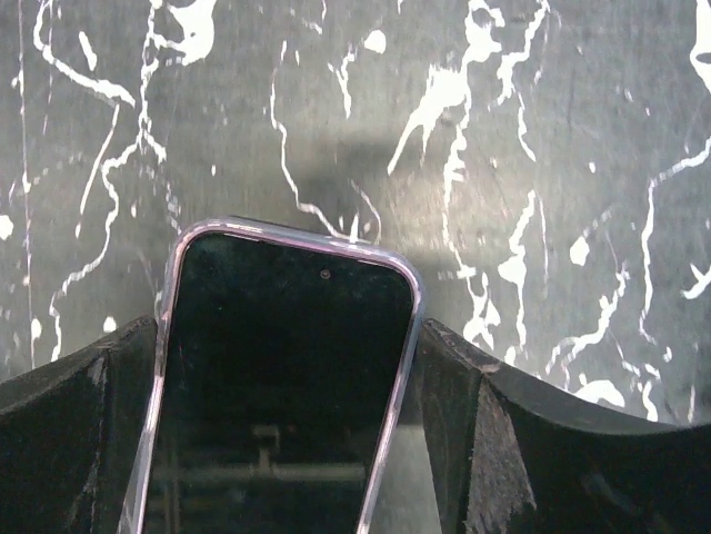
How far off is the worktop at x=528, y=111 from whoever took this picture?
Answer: 0.153 m
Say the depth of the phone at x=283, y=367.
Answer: 0.142 m
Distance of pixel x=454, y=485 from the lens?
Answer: 0.111 m
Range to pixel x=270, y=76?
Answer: 0.148 m
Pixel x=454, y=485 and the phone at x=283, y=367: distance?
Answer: 0.057 m
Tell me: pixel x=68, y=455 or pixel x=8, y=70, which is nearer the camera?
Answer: Pixel x=68, y=455
